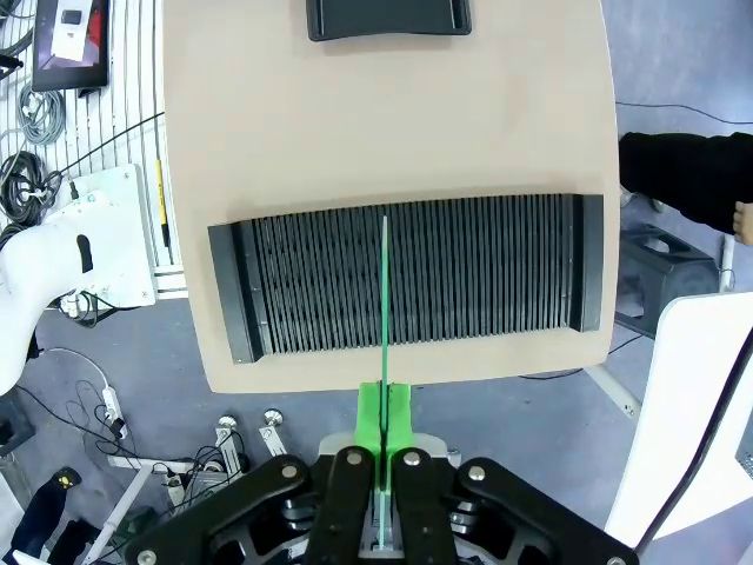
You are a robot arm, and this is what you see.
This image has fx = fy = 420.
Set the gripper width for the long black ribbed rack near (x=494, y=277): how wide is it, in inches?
6.9 in
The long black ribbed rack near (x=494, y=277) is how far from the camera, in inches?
20.1 in
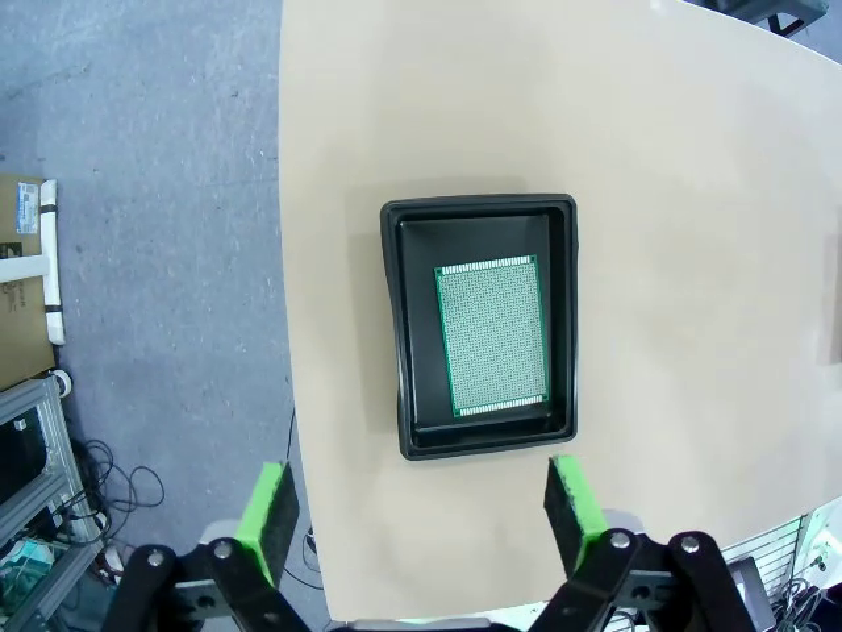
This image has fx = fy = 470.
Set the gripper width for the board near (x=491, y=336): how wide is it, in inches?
3.1 in
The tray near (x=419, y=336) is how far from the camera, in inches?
14.0 in
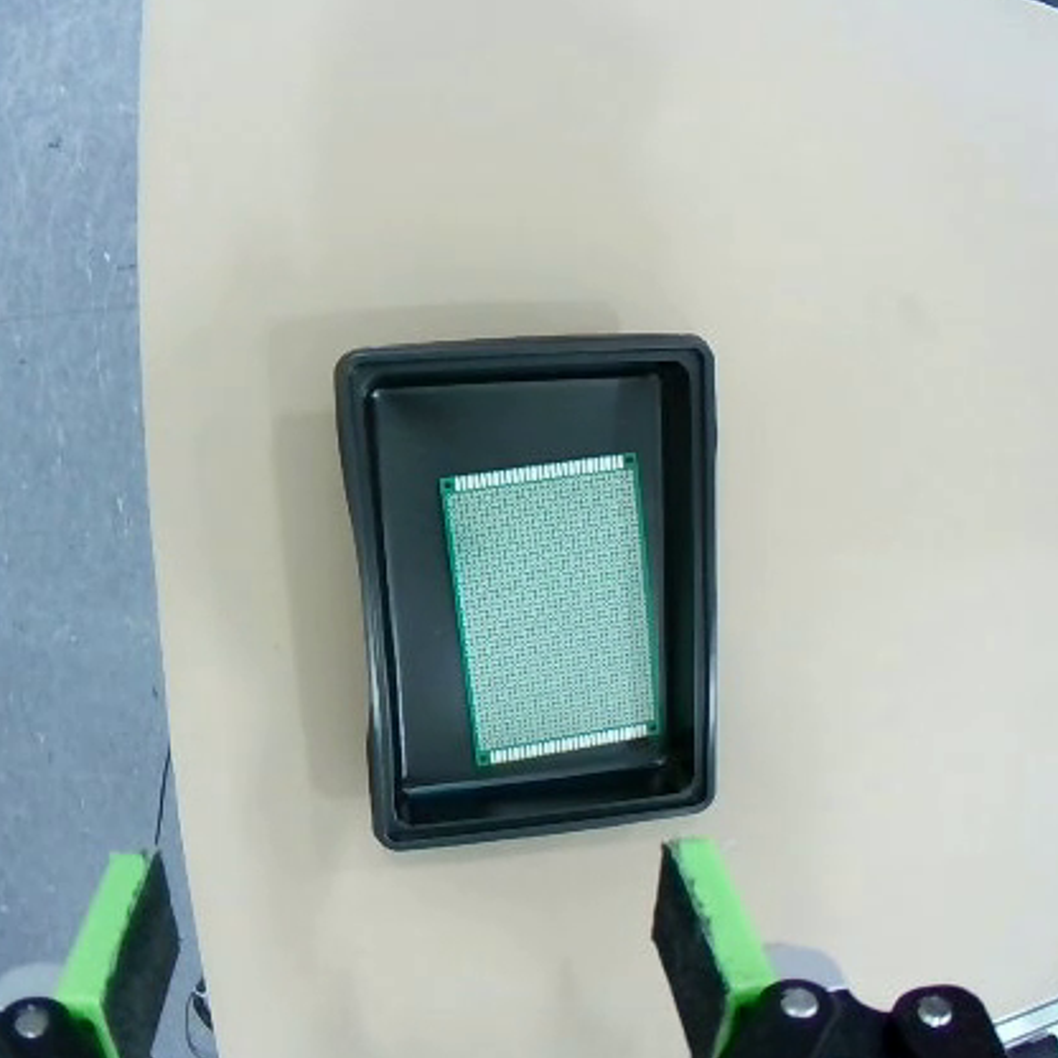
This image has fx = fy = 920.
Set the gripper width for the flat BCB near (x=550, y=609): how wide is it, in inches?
3.1 in
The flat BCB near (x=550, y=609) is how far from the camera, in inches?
14.2 in
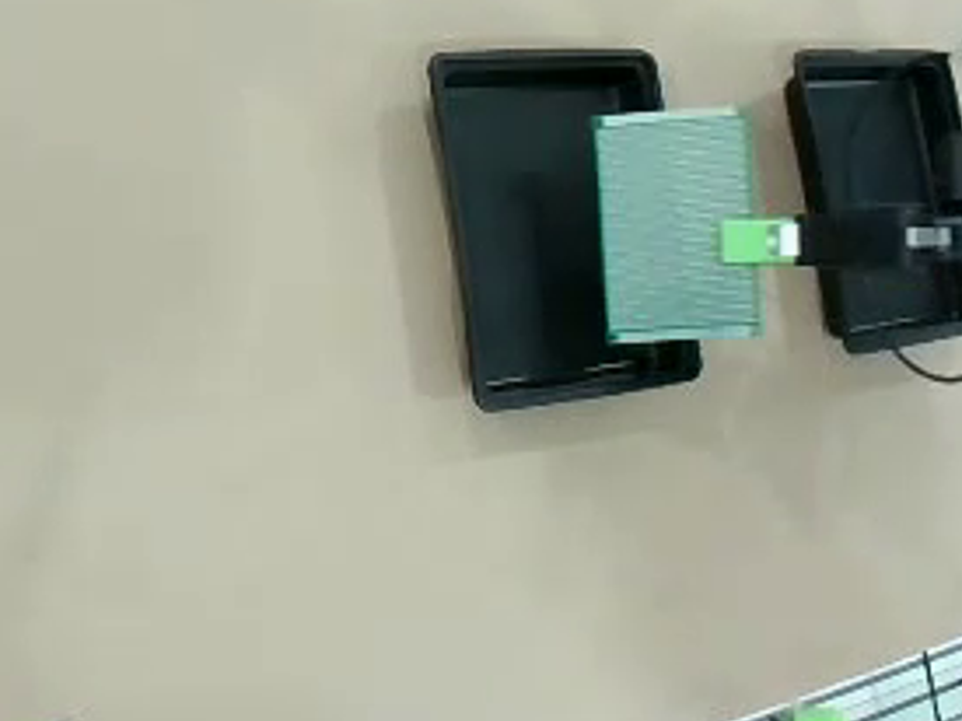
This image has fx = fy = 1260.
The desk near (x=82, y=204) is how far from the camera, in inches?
23.5 in
